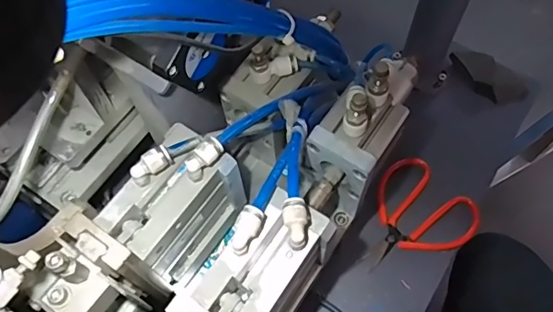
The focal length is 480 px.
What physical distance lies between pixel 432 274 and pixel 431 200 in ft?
2.680

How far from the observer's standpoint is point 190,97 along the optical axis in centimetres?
32.9

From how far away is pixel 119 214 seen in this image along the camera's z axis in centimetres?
28.1

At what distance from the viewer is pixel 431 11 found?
0.430m

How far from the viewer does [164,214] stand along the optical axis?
280mm

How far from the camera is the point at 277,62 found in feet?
1.031

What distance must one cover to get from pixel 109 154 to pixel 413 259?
270 mm

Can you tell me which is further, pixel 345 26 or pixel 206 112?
pixel 345 26

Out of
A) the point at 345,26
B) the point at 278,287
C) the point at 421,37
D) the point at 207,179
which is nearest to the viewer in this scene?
the point at 278,287

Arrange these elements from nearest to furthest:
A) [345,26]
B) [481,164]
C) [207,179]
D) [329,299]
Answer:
[207,179], [329,299], [345,26], [481,164]

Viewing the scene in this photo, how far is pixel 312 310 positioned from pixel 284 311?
0.110 metres

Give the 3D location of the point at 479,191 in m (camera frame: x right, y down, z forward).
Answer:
(0.484, 0.085, 1.153)

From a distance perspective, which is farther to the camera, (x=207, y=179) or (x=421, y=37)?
(x=421, y=37)

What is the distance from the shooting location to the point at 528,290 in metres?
0.600

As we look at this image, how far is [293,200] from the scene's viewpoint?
26.3cm

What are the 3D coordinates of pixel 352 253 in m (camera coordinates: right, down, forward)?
(0.067, 0.086, 0.430)

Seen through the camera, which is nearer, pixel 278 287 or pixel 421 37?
pixel 278 287

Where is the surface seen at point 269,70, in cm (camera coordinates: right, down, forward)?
(-0.4, -5.6, 31.4)

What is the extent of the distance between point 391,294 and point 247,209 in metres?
0.212

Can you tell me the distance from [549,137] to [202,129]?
0.850 metres

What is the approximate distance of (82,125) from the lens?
326mm

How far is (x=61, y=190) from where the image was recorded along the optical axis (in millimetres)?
346

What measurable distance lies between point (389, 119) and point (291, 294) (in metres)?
0.129
